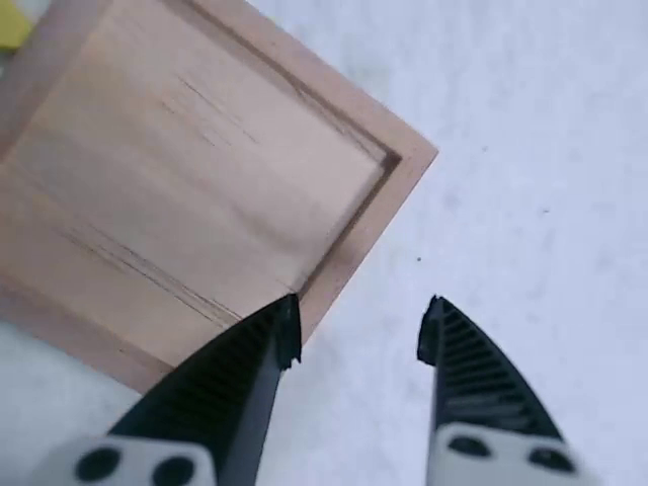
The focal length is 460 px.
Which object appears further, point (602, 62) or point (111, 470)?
point (602, 62)

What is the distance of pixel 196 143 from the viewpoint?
151 mm

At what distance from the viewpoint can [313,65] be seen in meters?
0.153

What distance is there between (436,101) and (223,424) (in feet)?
0.406

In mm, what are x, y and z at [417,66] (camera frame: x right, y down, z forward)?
(28, -61, 157)

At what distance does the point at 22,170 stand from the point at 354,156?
107 millimetres

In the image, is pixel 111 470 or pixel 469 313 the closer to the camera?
pixel 111 470

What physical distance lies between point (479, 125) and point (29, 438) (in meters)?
0.186

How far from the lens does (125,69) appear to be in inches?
5.79

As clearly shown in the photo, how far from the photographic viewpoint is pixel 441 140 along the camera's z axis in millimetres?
159

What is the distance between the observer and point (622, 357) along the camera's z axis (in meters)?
0.170

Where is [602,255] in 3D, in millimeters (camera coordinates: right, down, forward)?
(97, 4, 167)

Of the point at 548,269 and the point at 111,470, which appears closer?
the point at 111,470

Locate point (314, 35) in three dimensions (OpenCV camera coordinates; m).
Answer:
(-0.007, -0.069, 0.153)

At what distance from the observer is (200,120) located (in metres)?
0.151

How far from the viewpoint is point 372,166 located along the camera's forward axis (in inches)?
6.17

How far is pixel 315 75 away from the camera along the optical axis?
15.3 centimetres

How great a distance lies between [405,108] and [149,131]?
0.086 meters

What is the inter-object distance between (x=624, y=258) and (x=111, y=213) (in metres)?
0.180

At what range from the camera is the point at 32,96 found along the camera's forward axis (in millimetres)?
145

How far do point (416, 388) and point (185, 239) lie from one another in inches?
3.77
